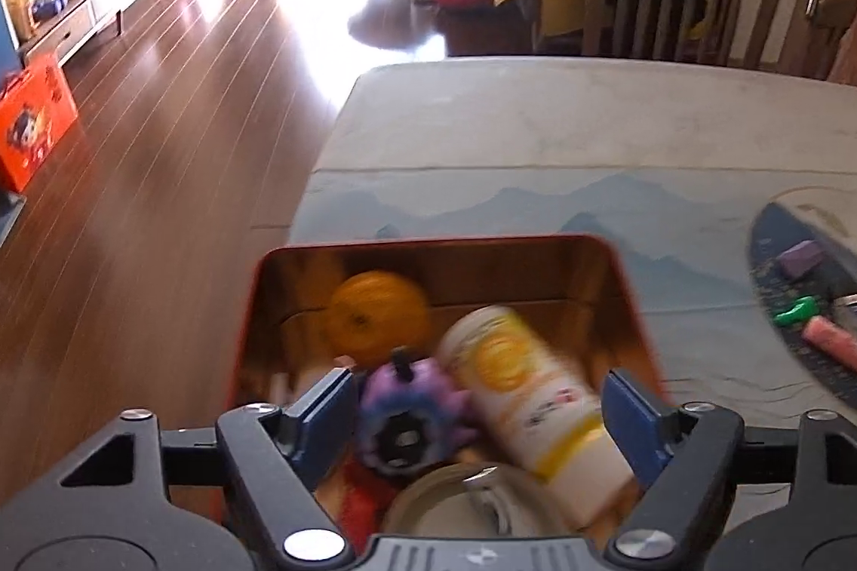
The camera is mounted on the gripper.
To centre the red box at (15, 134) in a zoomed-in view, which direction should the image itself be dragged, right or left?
Right.
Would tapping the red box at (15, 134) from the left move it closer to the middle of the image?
Yes.
